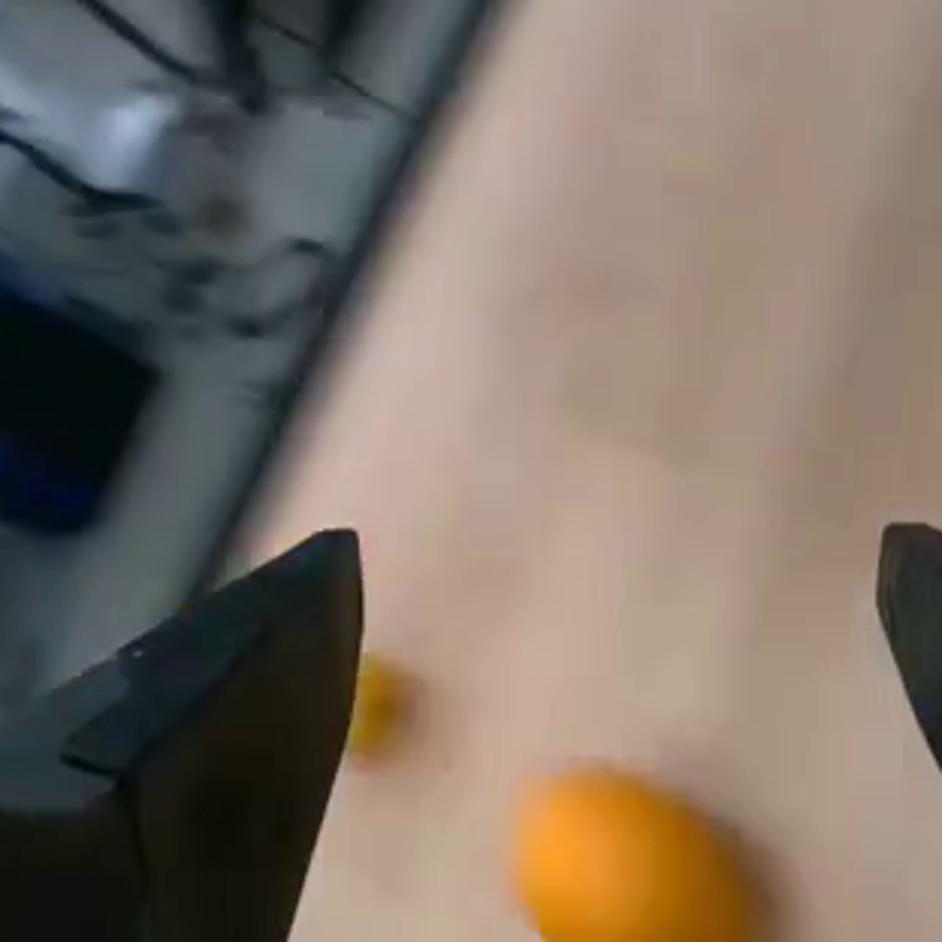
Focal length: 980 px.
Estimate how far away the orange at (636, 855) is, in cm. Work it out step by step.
Real size: about 6.6 cm
Edge pixels: (514, 855), (735, 855)
Size in the image = 735 - 514 = 221 px
Distance = focal length * real size / size in the image = 980 * 6.6 / 221 = 29.3 cm
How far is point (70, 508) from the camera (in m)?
2.424
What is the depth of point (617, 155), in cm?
48.7
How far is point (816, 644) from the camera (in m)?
0.320
